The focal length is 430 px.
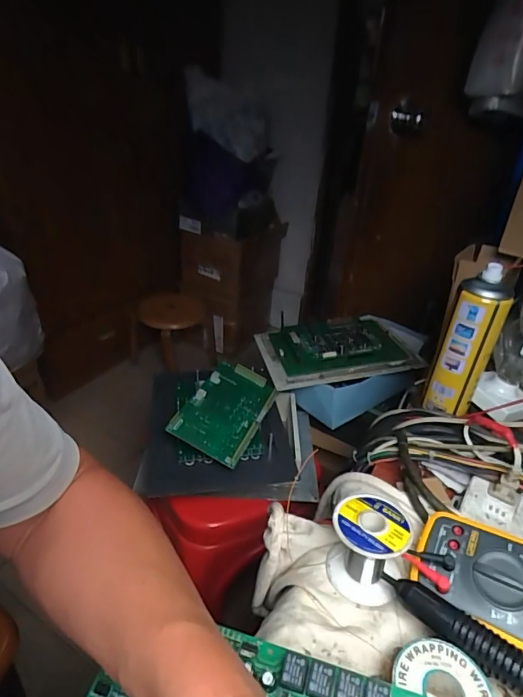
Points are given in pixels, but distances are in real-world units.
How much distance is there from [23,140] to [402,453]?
52.40 inches

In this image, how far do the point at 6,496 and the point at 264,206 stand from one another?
1403mm

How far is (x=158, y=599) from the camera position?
9.71 inches

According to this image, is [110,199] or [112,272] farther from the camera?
[110,199]

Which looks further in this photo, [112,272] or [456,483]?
[112,272]

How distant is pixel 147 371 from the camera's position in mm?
1749

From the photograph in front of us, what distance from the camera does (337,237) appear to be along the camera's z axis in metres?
1.73

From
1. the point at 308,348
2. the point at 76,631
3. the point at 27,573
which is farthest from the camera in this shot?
the point at 308,348

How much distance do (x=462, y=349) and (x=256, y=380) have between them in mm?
354

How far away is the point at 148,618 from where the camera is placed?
0.780ft

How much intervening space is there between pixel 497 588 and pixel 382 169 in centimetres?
112.2

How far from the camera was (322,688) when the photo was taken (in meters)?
0.28

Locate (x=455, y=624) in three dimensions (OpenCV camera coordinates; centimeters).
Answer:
(14.6, 20.8, 32.5)

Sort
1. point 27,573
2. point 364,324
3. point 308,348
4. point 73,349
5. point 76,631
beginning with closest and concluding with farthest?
point 76,631
point 27,573
point 308,348
point 364,324
point 73,349

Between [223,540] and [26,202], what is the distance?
1161mm

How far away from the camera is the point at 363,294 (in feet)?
6.09

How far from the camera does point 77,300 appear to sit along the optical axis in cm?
147.0

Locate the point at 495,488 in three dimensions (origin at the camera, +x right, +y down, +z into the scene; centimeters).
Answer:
(25.4, 15.3, 47.0)

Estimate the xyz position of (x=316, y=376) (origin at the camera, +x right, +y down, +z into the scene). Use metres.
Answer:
(0.104, 0.053, 0.822)

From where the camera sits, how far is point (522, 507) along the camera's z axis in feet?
1.50

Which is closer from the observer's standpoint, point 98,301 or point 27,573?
point 27,573

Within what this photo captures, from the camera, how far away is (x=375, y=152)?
113.6 cm

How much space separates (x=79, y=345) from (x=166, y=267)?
46.0 cm
